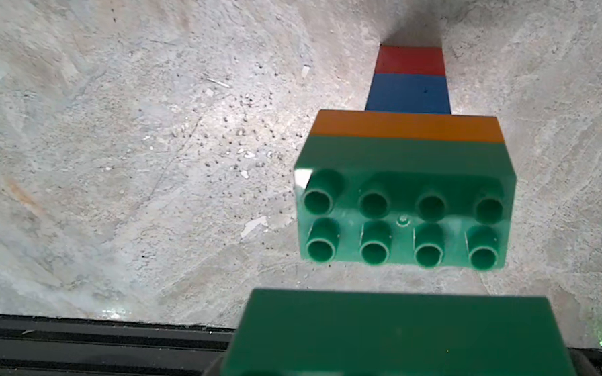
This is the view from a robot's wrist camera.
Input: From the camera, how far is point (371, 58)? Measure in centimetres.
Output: About 22.7 centimeters.
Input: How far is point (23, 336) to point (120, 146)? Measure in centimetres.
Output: About 18.4 centimeters.
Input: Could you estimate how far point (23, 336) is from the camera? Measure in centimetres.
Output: About 39.2 centimeters.
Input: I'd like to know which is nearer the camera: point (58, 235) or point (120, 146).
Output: Point (120, 146).
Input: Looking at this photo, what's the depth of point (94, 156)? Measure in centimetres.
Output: About 29.6 centimeters.
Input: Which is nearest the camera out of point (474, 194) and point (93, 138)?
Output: Point (474, 194).
